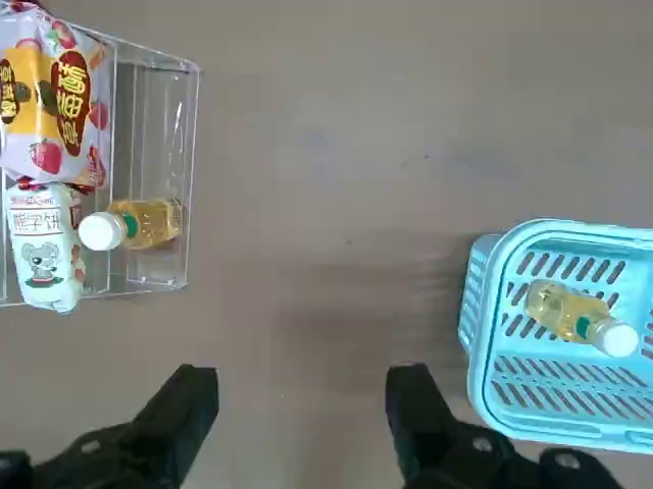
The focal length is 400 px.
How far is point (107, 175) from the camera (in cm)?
48.8
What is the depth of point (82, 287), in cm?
45.3
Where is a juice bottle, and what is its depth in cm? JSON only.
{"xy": [579, 318], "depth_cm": 46.0}
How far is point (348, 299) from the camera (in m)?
0.586
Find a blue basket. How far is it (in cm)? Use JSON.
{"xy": [541, 387], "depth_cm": 49.0}
